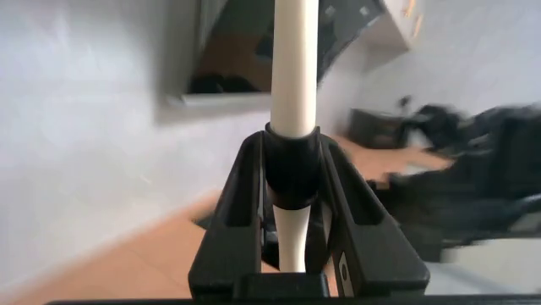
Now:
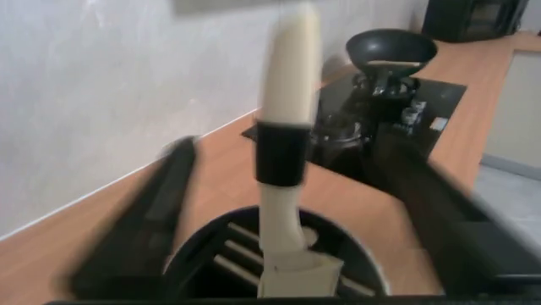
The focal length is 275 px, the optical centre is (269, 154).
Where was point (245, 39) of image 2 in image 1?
[207, 139]
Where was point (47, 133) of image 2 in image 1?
[25, 219]
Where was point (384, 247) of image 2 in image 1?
out of view
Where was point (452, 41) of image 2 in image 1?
[368, 147]
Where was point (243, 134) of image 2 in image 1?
[191, 220]
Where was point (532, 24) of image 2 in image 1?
[416, 142]
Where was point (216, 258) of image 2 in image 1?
out of view
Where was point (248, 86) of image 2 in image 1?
[204, 175]
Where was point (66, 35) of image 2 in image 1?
[68, 141]
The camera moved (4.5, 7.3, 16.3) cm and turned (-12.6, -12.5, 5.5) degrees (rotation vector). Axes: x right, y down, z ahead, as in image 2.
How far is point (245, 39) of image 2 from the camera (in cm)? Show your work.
Match in image 1: (207, 139)
Lens distortion: small
Without the rotation = (207, 139) rotated by (12.6, 12.5, -5.5) degrees = (263, 81)
Disparity in y = 81 - 39 = 42 px
Pixels from centre = 81 - 154 = -73 px
Depth = (focal length × move down - pixels from centre × move ahead) / disparity = (275 × 7.3 - (-73) × 16.3) / 42 = (2007.5 - (-1189.9)) / 42 = 3197.4 / 42 = 76.1 cm
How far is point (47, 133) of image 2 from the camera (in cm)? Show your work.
Match in image 1: (25, 219)
Lens distortion: too large to triangulate
Depth ≈ 46.5 cm
